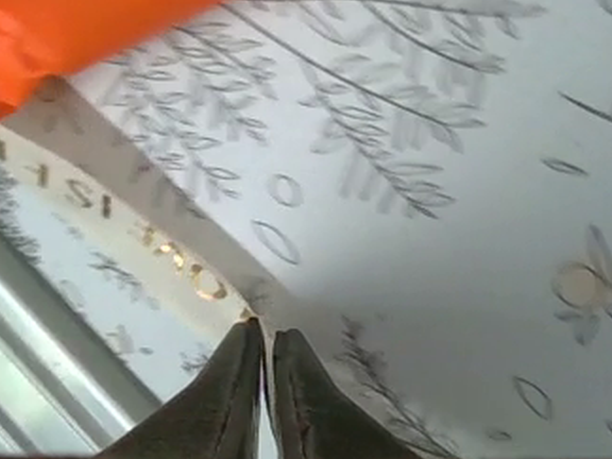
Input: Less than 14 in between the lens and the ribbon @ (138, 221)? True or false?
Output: true
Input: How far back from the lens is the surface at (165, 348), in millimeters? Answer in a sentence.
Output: The distance between the lens and the surface at (165, 348) is 174 mm.
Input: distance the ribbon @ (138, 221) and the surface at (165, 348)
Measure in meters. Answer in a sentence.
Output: Measured in 3D, the distance from the ribbon @ (138, 221) to the surface at (165, 348) is 0.031 m.
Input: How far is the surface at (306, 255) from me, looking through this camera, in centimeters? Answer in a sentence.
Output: The surface at (306, 255) has a depth from the camera of 14.6 cm.
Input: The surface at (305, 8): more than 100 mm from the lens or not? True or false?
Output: true
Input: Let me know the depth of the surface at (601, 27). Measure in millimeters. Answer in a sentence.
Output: The distance from the camera to the surface at (601, 27) is 110 mm.
